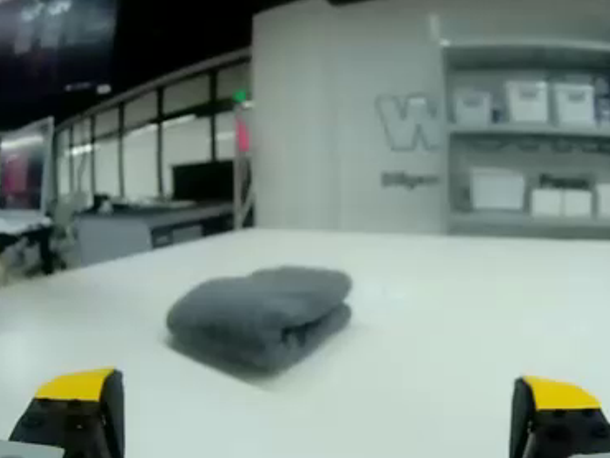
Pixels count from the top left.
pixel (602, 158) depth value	193cm
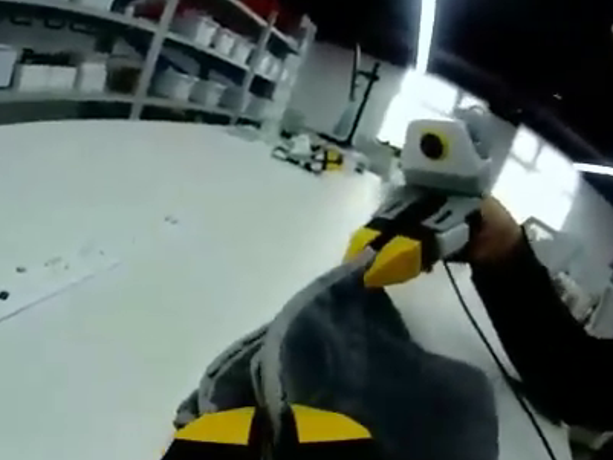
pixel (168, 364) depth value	19cm
